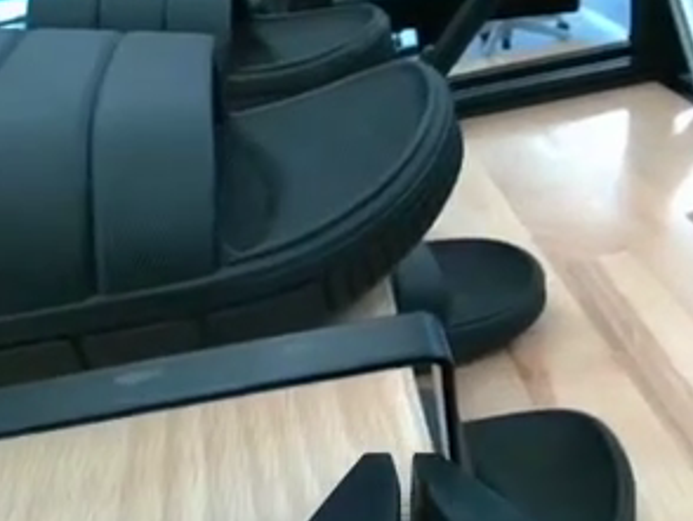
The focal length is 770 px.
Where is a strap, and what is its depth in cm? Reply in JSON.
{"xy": [156, 109], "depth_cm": 13.7}
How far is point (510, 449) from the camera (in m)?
0.303
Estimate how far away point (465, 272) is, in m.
0.422
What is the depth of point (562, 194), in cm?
51.7
